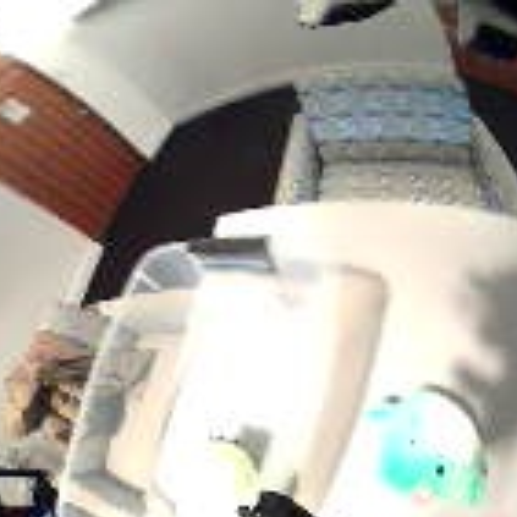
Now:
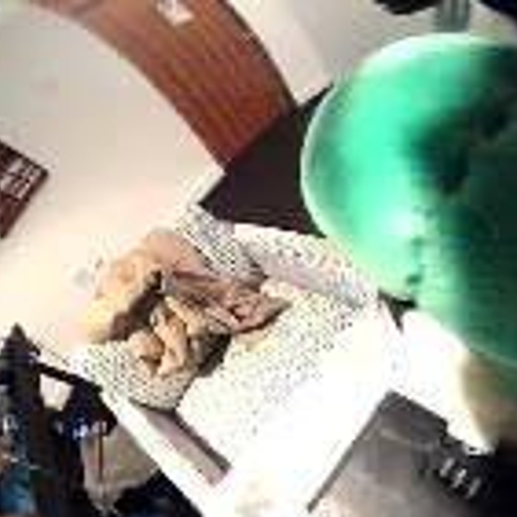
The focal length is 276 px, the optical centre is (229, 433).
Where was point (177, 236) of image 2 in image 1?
[54, 333]
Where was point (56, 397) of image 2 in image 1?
[23, 495]
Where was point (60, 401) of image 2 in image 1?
[29, 498]
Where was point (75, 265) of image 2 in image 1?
[0, 378]
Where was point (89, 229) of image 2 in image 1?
[3, 338]
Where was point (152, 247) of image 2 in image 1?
[35, 349]
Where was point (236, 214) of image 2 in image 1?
[112, 287]
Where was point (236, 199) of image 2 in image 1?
[118, 265]
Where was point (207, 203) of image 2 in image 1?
[95, 281]
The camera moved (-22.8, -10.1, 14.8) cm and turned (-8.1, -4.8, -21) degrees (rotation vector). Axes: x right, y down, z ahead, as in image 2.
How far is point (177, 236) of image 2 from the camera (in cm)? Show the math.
Same point in image 1: (54, 333)
Lens distortion: too large to triangulate
Depth by eye ≈ 69.9 cm
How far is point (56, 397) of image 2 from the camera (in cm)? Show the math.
Same point in image 1: (23, 495)
Lens distortion: too large to triangulate
Depth by eye ≈ 217.6 cm
